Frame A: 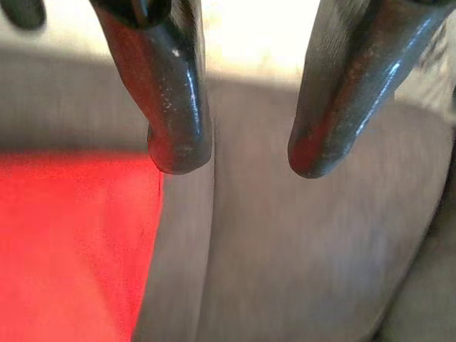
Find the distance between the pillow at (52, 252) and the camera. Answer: Approximately 9.7 in.
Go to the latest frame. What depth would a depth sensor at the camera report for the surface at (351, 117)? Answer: Approximately 2.6 in.
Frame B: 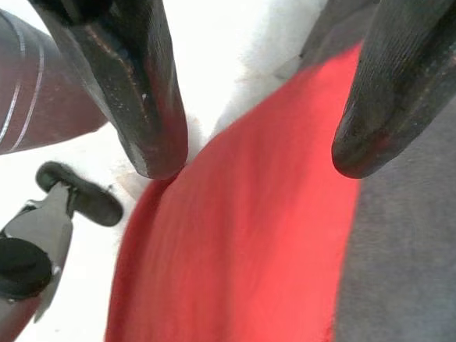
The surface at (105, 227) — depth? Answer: Approximately 26.4 in.
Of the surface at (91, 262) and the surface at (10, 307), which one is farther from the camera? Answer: The surface at (91, 262).
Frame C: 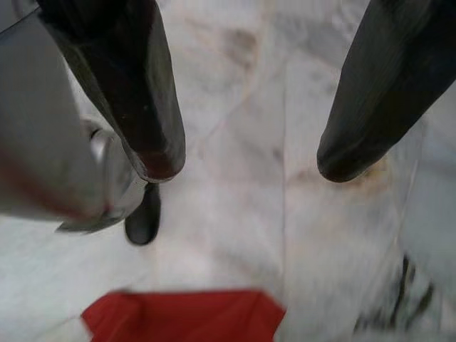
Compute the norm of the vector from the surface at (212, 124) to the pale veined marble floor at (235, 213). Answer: Approximately 8.0 in.
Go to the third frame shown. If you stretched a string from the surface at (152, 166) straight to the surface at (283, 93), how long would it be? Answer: Approximately 24.8 in.
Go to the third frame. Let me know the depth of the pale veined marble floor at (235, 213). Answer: Approximately 23.6 in.
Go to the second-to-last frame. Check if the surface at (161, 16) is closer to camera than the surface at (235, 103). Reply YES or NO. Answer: YES.
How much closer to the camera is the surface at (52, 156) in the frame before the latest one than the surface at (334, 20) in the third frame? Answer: 3.8 in.
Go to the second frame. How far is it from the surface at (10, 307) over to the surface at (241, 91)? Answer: Approximately 22.3 in.
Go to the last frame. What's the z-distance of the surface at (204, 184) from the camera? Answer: Approximately 23.7 in.
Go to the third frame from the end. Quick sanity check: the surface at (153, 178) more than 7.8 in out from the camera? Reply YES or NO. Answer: YES.
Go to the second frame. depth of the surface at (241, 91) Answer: Approximately 28.0 in.
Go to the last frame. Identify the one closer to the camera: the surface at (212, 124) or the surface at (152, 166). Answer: The surface at (152, 166).
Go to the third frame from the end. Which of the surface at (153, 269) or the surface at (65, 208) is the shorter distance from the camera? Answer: The surface at (65, 208).
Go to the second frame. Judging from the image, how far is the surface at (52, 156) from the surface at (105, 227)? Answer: Approximately 7.1 in.
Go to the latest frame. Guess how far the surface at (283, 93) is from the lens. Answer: Approximately 26.1 in.
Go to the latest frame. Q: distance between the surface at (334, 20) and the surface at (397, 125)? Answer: Approximately 31.7 in.
